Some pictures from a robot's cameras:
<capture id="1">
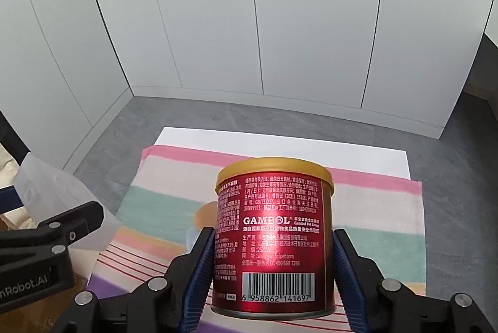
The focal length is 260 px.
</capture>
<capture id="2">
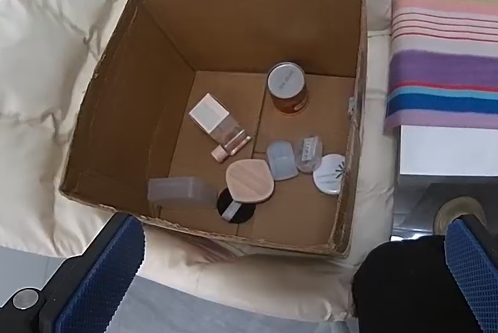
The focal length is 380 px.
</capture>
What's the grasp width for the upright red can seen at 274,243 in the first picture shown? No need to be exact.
Approx. 2 in.
